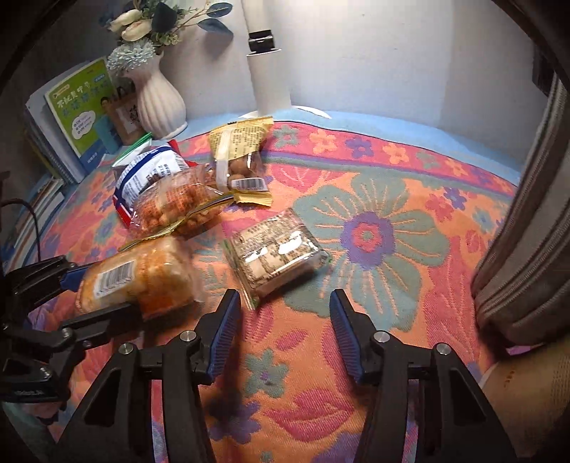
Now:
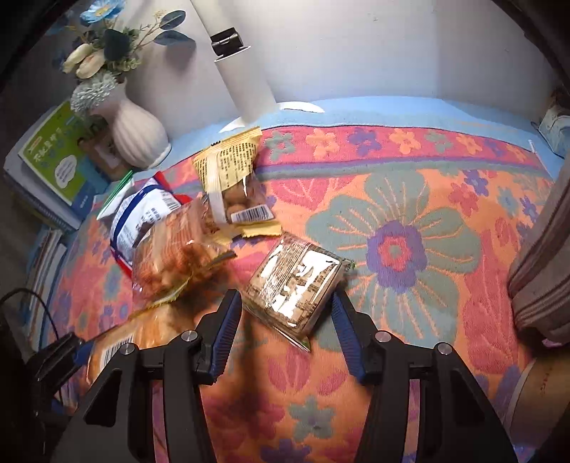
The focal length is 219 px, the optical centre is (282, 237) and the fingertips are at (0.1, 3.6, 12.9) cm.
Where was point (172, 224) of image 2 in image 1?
[179, 179]
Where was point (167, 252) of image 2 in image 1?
[171, 195]
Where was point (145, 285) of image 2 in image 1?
[144, 219]
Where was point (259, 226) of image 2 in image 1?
[253, 196]
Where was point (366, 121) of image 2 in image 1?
[365, 132]
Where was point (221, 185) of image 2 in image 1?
[229, 155]
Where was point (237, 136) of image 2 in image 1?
[252, 121]
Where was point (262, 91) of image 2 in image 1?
[281, 90]
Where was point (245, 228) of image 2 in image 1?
[241, 195]
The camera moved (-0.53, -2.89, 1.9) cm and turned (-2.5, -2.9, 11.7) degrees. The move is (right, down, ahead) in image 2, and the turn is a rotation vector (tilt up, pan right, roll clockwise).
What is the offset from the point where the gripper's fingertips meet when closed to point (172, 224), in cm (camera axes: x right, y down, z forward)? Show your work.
Match in image 1: (179, 179)
Lens distortion: too large to triangulate
Estimated depth ~ 13.9 cm
Right of the camera ~ -7.7 cm
Down from the camera ~ -0.9 cm
From the fingertips = (right, down, depth) - fingertips = (-7.7, -0.9, 13.9) - (0.1, 3.6, 12.9) = (-7.8, -4.5, 1.0) cm
Between the fingers? no
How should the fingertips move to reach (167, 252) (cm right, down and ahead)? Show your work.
Match in image 1: (171, 195)
Lens distortion: too large to triangulate
Estimated depth ~ 12.2 cm
Right of the camera ~ -7.1 cm
Down from the camera ~ 0.9 cm
From the fingertips = (right, down, depth) - fingertips = (-7.1, 0.9, 12.2) - (0.1, 3.6, 12.9) = (-7.2, -2.7, -0.7) cm
Between the fingers? no
